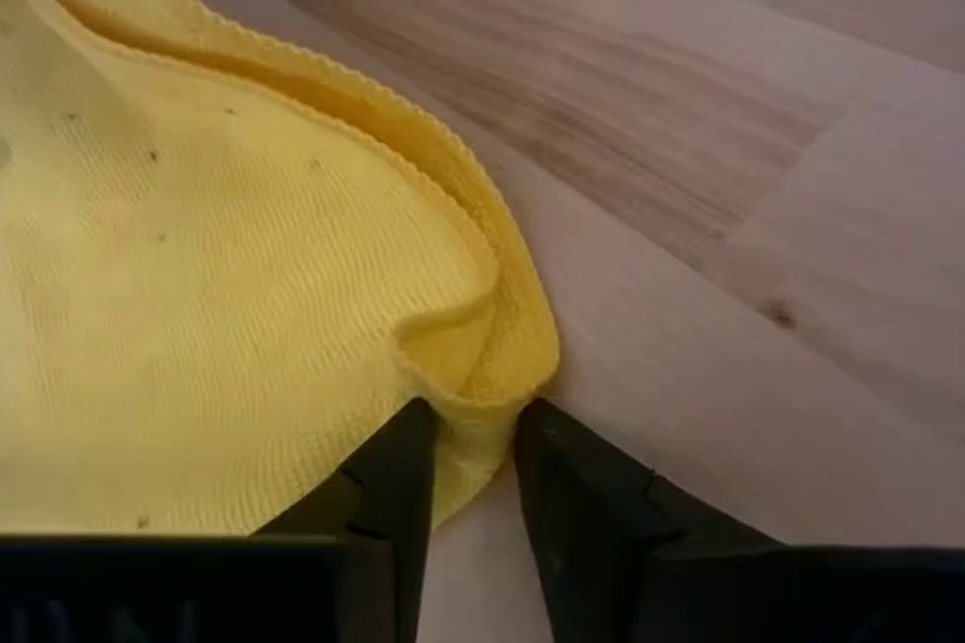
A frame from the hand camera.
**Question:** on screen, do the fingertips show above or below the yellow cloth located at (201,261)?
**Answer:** Below

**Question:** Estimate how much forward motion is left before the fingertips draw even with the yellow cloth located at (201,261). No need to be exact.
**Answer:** Roughly 5 cm

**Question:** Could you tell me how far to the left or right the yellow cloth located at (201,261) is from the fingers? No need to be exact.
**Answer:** Left: 7 cm

